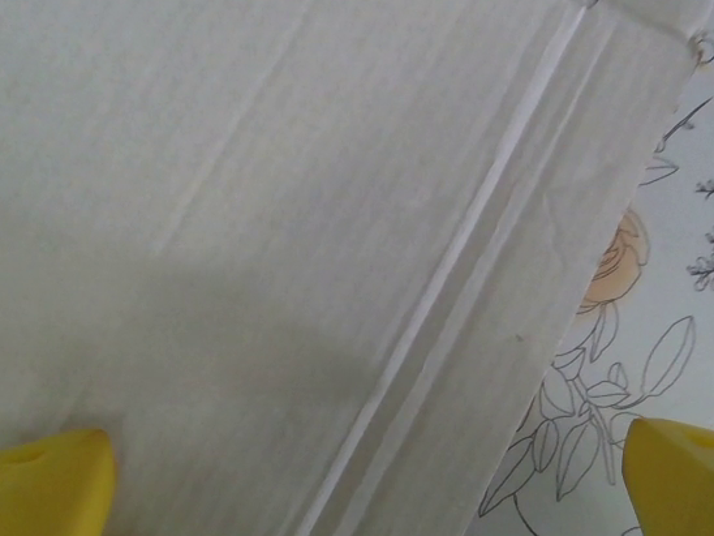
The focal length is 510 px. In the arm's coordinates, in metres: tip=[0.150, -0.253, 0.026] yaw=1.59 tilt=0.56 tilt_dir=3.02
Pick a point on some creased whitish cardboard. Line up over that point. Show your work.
Creased whitish cardboard: at (353, 167)
Going straight down, the gripper lands at: (360, 432)
Gap right in the picture ~ -0.001 m
Gap up in the picture ~ 0.056 m
Picture right, in the arm's axes = (cos(yaw), sin(yaw)) = (cos(1.59), sin(1.59)) = (-0.019, 1.000)
Picture up, in the arm's axes = (-sin(yaw), cos(yaw)) = (-1.000, -0.019)
Move = gap right * picture right + gap up * picture up = -0.001 * (-0.019, 1.000) + 0.056 * (-1.000, -0.019) = (-0.056, -0.002) m
New position = tip + move = (0.150, -0.253) + (-0.056, -0.002) = (0.094, -0.255) m
Distance to move = sqrt((-0.056)**2 + (-0.002)**2) = 0.056 m
Lined up before moving (within 0.02 m)? 0.056 >= 0.02, so no
